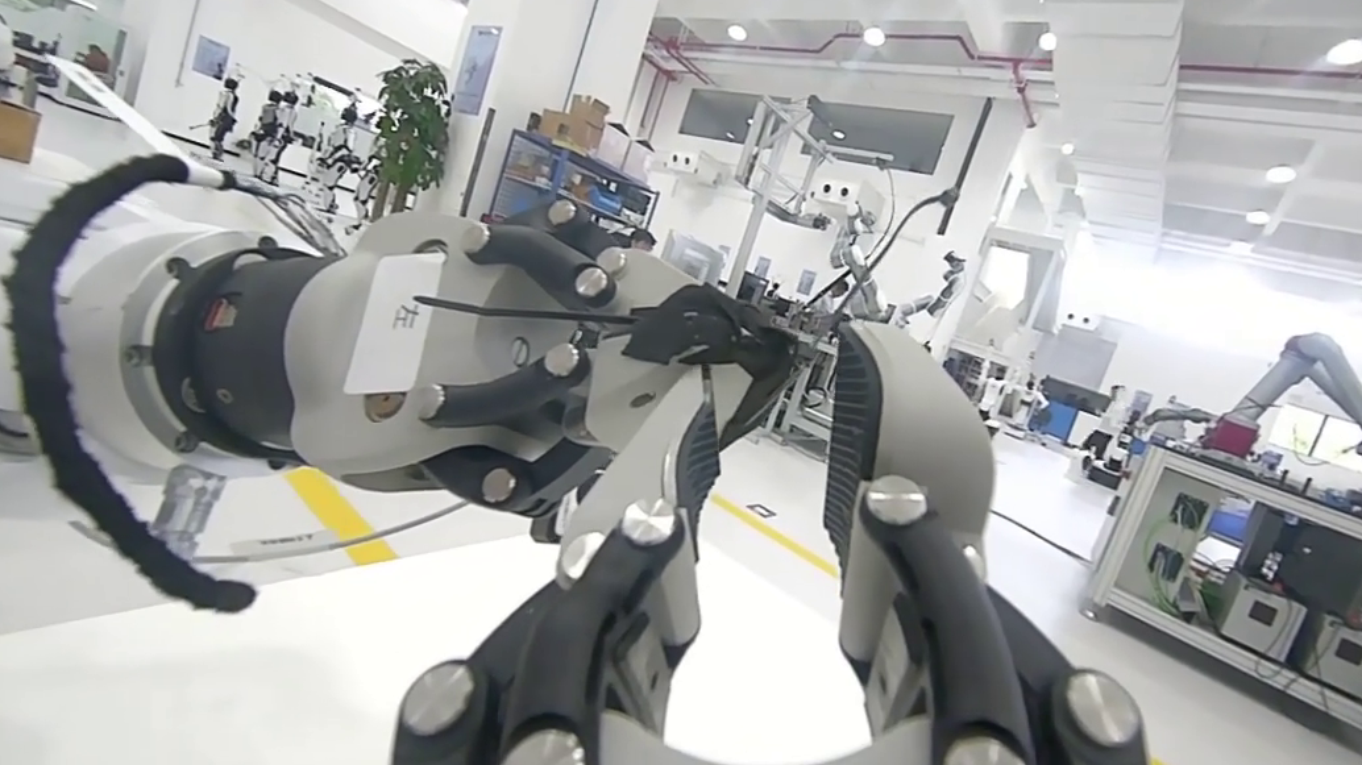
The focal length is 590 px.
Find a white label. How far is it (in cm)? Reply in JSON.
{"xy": [394, 323], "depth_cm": 14.9}
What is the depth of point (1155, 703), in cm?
227.0
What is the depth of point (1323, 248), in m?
5.790
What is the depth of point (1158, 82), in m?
4.573
